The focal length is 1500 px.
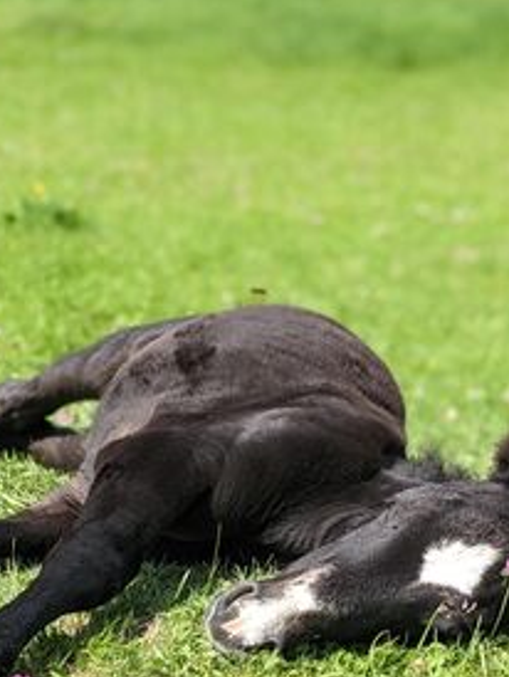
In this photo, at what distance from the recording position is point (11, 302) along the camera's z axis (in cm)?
928

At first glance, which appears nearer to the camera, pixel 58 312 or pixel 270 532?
pixel 270 532

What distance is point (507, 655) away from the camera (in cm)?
483

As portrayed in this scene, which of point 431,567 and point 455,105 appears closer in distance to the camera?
point 431,567

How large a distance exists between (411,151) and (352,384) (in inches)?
564

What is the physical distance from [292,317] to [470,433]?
2195 millimetres

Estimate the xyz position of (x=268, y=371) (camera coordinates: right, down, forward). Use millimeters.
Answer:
(53, 130, 5837)

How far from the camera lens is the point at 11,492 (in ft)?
20.2

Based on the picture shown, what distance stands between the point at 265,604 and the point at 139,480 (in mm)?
689

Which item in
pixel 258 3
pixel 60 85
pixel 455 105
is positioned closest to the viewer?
pixel 60 85

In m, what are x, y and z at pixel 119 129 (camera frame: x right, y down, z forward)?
(-1.57, -2.41, 17.93)

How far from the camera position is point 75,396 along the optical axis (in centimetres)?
658

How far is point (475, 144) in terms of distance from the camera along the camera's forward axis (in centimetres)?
2156

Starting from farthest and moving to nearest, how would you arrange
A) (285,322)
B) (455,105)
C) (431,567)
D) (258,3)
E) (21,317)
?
(258,3) → (455,105) → (21,317) → (285,322) → (431,567)

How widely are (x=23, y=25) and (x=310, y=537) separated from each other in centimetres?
2003

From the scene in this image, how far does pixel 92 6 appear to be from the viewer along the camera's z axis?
27.5 meters

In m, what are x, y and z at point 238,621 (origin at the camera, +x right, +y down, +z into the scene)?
(-0.05, 0.88, 4.62)

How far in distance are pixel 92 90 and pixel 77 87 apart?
9.3 inches

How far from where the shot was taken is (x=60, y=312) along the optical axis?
9.44m

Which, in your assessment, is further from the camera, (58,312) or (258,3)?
(258,3)

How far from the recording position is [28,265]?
33.6 feet

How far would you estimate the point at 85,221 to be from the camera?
39.9 feet

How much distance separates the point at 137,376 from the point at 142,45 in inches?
789
